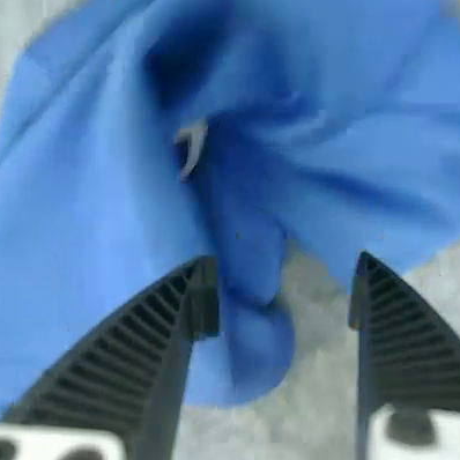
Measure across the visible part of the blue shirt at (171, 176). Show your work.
Actual size ≈ 16.6 cm
Edges: (51, 24), (293, 330)
Size in pixels = √((293 - 51)² + (330 - 24)²) = 390 px
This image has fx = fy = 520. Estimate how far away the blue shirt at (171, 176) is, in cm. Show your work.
Distance = focal length · actual size / size in pixels = 520 · 16.6 / 390 = 22.1 cm
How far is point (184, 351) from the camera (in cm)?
11.2
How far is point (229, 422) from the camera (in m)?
0.238
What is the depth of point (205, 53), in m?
0.204
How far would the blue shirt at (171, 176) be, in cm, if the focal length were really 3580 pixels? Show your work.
Distance = focal length · actual size / size in pixels = 3580 · 16.6 / 390 = 152.4 cm
